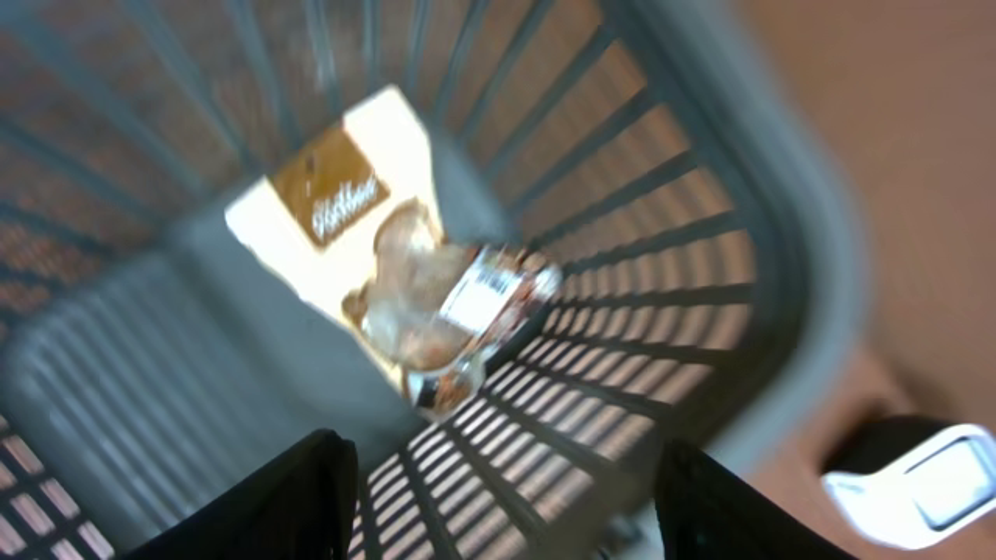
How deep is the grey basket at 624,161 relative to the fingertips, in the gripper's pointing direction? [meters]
Approx. 0.195 meters.
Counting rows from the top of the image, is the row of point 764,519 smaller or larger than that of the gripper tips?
The row number is larger for point 764,519.
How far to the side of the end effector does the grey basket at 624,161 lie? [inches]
About 2.6 inches to the right.
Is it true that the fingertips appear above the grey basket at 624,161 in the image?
No.
